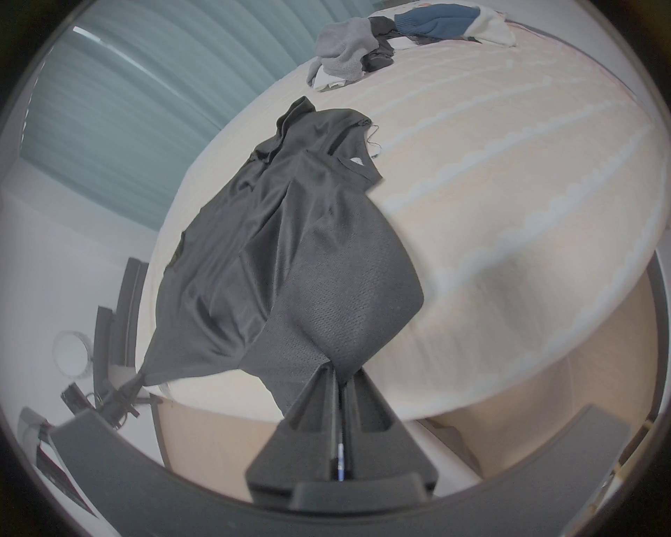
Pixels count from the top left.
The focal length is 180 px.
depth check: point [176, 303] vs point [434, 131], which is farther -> Point [176, 303]
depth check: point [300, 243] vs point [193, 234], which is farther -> Point [193, 234]
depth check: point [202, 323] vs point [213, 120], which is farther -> Point [213, 120]
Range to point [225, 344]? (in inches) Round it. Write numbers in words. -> Seven inches
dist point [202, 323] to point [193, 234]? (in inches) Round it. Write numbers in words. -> Ten inches
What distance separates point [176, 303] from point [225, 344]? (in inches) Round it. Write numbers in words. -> Eight inches
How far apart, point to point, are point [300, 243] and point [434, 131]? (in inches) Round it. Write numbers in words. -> Seven inches
